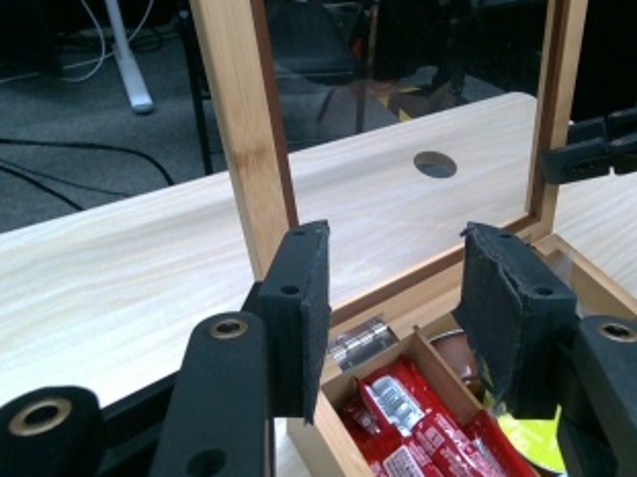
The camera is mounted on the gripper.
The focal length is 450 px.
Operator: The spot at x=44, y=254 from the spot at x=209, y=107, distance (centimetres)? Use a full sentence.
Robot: The direct distance between the spot at x=44, y=254 and the spot at x=209, y=107 works out to 139 centimetres.
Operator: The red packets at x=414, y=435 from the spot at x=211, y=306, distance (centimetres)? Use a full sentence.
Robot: The direct distance between the red packets at x=414, y=435 and the spot at x=211, y=306 works out to 19 centimetres.
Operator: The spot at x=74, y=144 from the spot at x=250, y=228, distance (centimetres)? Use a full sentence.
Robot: The direct distance between the spot at x=74, y=144 and the spot at x=250, y=228 works out to 151 centimetres.
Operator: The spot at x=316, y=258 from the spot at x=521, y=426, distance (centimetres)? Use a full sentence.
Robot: The direct distance between the spot at x=316, y=258 and the spot at x=521, y=426 works out to 19 centimetres.
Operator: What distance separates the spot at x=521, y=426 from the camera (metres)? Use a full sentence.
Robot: The spot at x=521, y=426 is at a depth of 0.22 metres.
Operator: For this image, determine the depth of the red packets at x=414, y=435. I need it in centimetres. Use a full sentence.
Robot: The camera is separated from the red packets at x=414, y=435 by 23 centimetres.
